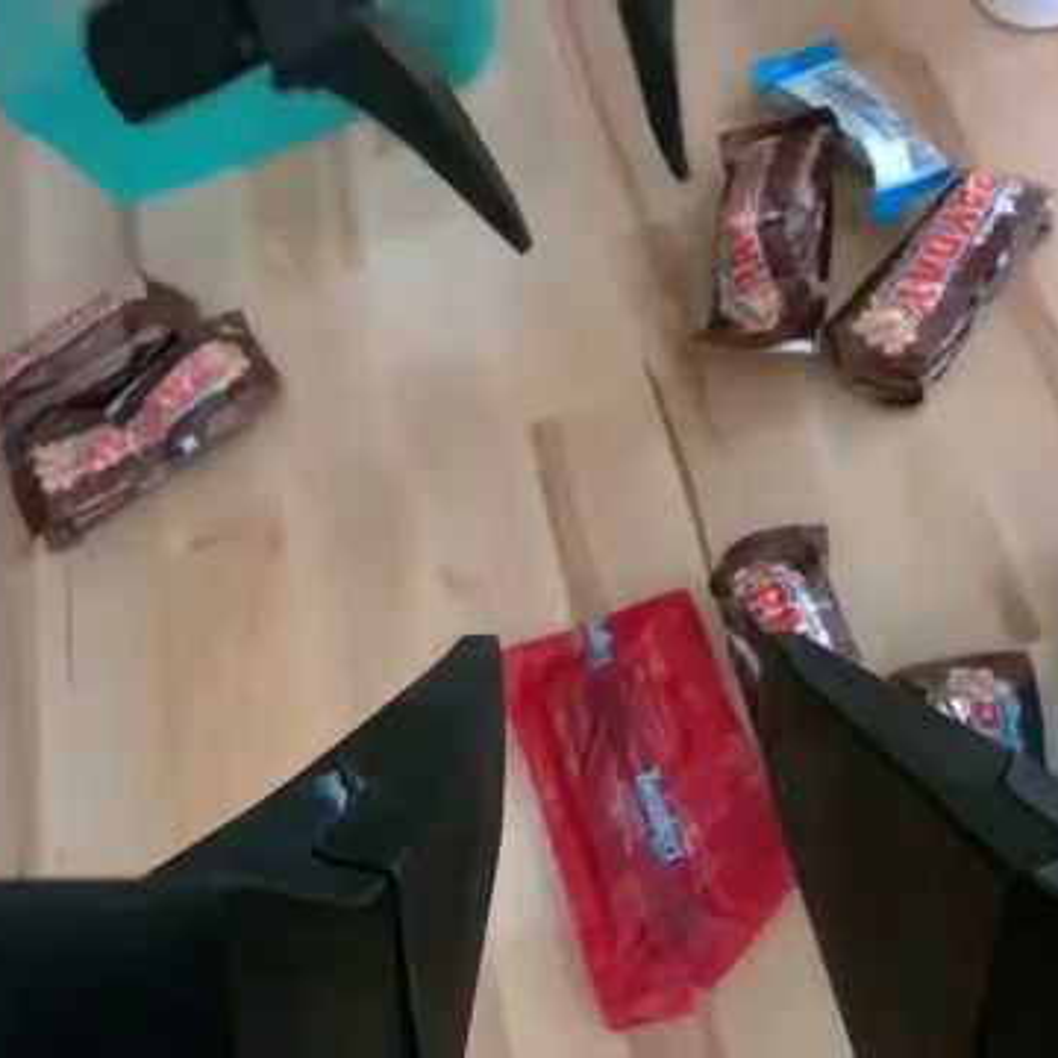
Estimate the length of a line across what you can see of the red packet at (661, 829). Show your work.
Physical span ≈ 10.3 cm
Edges: (599, 624), (710, 987)
Span in the image = sqrt((710 - 599)^2 + (987 - 624)^2) = 380 px
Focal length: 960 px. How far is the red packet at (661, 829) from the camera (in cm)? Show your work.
Distance from the camera = focal length * physical span / span in the image = 960 * 10.3 / 380 = 26.0 cm
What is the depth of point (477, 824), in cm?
8.5
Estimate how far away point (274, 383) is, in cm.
33.4
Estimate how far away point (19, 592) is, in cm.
32.6
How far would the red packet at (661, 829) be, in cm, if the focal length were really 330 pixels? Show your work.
Distance from the camera = focal length * physical span / span in the image = 330 * 10.3 / 380 = 8.9 cm
